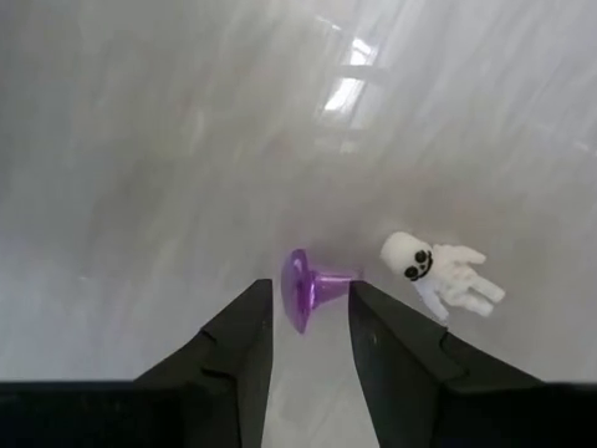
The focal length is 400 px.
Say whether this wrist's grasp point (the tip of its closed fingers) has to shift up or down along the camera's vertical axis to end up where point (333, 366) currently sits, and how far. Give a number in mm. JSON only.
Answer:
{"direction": "down", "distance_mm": 24}

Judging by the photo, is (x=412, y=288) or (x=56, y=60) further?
(x=412, y=288)

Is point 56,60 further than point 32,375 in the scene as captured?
No

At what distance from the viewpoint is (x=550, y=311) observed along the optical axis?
0.129 m

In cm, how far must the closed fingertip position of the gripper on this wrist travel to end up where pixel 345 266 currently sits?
1.4

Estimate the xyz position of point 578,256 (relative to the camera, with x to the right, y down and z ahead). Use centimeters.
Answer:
(8.3, 1.0, 12.4)

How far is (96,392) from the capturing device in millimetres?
34

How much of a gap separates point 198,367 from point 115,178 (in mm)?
62

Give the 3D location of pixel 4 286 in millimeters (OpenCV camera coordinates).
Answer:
(-82, 17, 106)

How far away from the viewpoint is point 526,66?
10.5cm

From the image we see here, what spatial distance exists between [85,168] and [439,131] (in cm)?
9.2

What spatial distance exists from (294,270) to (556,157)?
0.257ft

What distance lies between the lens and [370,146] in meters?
0.107

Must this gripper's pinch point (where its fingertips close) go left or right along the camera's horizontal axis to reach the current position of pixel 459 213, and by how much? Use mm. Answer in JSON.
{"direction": "right", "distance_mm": 41}

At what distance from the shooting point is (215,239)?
0.358ft

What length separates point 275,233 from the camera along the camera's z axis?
111mm

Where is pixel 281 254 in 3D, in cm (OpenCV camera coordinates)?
(-0.5, 0.8, 11.3)

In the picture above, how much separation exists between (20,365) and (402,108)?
131mm

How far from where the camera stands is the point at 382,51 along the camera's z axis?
0.100m

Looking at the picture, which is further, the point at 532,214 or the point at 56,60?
the point at 532,214

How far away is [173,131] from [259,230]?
0.034 meters

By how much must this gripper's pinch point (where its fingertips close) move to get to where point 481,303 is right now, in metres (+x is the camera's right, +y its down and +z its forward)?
(0.048, 0.002, 0.006)

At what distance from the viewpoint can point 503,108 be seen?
0.108m

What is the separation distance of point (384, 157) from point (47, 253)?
94mm

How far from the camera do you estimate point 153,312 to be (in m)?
0.113
